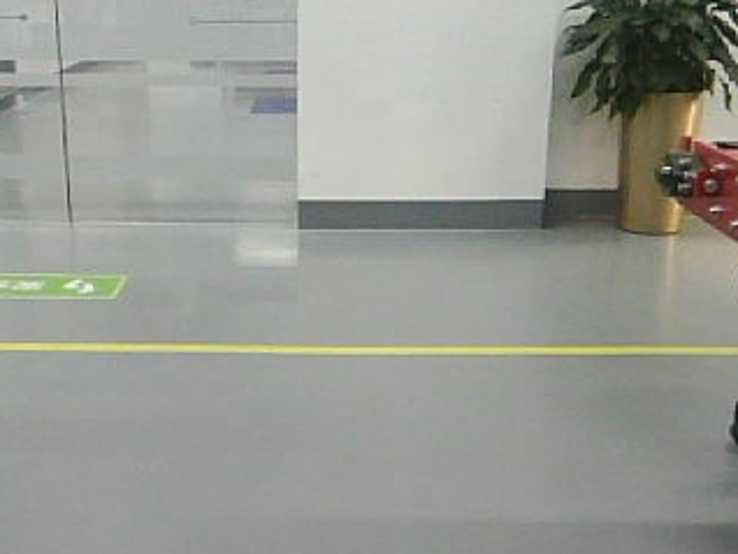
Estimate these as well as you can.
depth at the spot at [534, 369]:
2.943 metres
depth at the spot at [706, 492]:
2.280 metres
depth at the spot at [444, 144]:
4.387 metres
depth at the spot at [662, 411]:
2.687 metres
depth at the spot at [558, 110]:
4.519 metres
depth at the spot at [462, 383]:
2.823 metres
